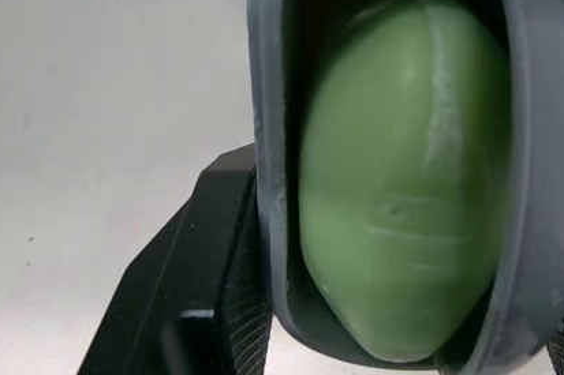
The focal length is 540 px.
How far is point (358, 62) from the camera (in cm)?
5.7
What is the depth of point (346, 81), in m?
0.058
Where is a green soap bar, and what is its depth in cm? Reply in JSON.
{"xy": [404, 167], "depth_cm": 5.4}
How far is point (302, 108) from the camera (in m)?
0.064
